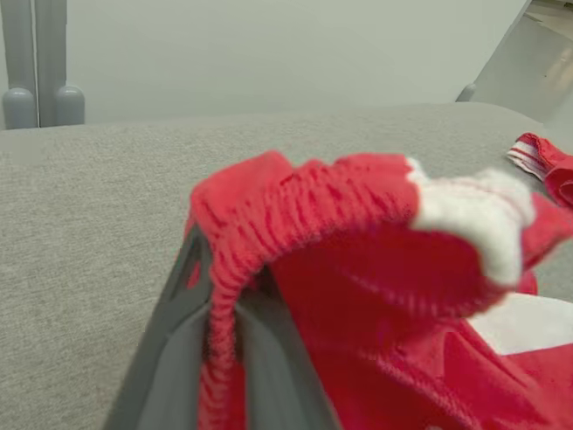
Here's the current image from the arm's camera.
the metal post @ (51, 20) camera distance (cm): 47.4
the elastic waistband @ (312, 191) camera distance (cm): 7.5
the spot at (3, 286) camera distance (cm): 17.0
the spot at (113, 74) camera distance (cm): 56.7
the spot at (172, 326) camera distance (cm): 6.9
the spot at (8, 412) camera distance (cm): 13.7
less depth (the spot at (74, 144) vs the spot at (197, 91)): spot at (74, 144)
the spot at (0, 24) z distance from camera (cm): 44.2
